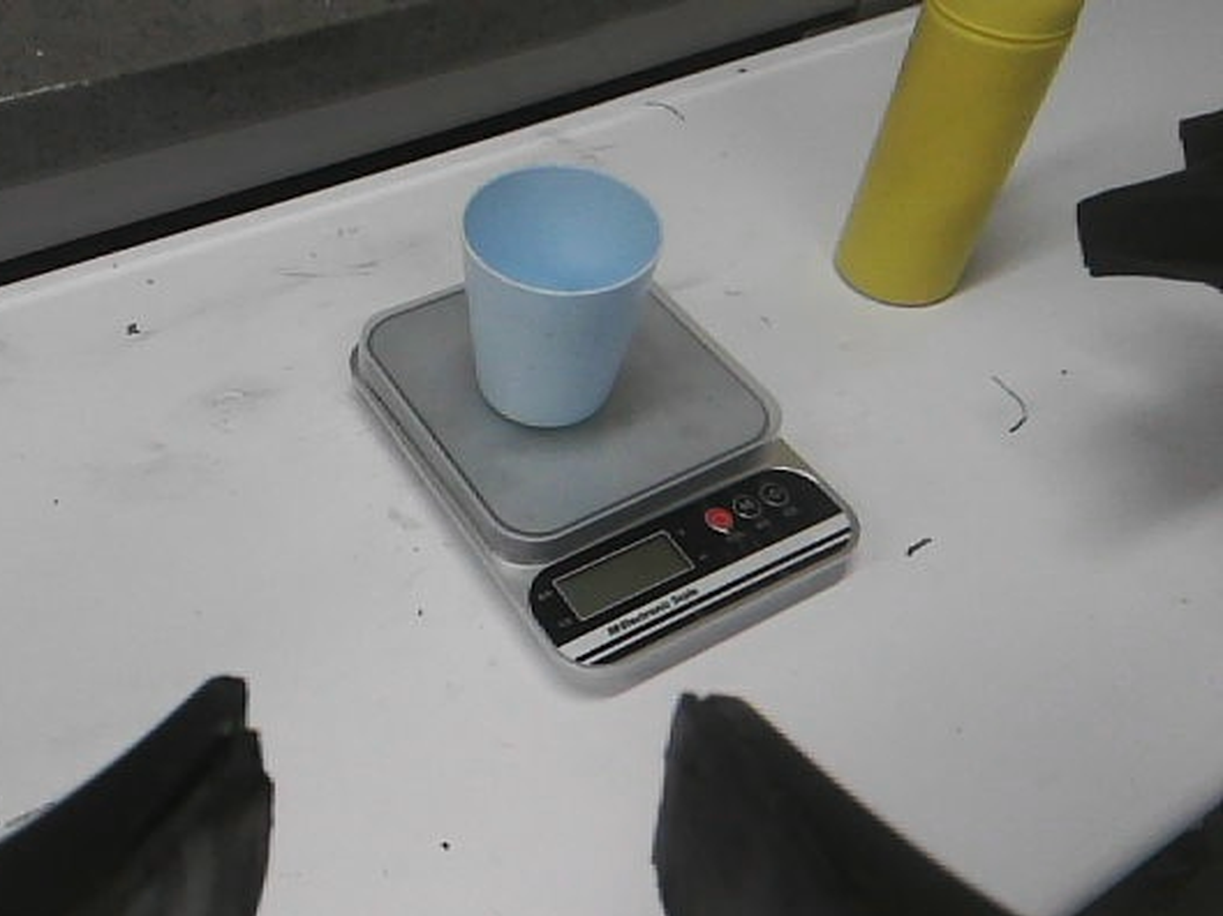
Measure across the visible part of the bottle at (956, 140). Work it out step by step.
True size ~ 6.2 cm
Edge pixels: (886, 110), (1012, 164)
Apparent size = sqrt((1012 - 886)**2 + (164 - 110)**2) = 137 px
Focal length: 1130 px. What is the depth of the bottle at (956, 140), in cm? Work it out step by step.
Depth = focal length * true size / apparent size = 1130 * 6.2 / 137 = 51.1 cm
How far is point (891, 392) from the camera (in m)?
0.55
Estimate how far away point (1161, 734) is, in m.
0.43
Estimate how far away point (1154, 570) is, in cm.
48.2
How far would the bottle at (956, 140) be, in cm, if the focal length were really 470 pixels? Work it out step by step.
Depth = focal length * true size / apparent size = 470 * 6.2 / 137 = 21.3 cm
